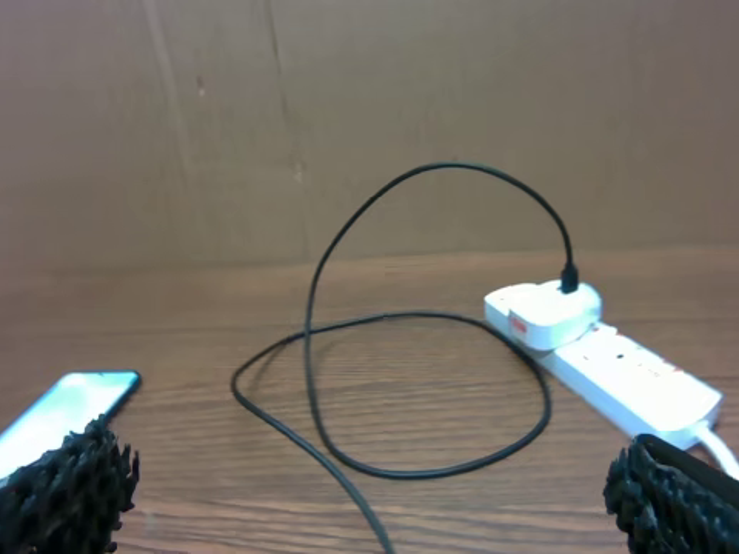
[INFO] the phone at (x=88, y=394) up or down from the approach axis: down
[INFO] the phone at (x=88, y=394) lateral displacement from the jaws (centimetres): left by 25
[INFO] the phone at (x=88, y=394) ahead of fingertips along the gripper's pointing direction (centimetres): 27
